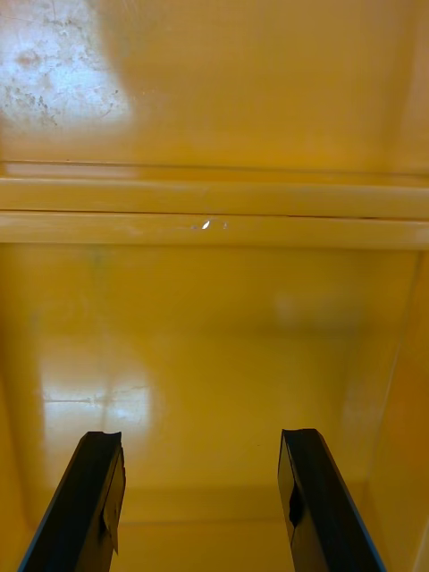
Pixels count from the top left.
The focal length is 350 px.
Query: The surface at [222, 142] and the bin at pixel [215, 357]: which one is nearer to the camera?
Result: surface at [222, 142]
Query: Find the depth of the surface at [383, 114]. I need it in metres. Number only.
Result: 0.215
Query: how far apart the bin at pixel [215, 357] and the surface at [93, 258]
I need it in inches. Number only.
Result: 4.5
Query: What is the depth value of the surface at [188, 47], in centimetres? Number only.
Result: 19.8
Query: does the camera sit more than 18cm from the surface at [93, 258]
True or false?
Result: true
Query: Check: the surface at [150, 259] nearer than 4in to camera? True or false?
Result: false
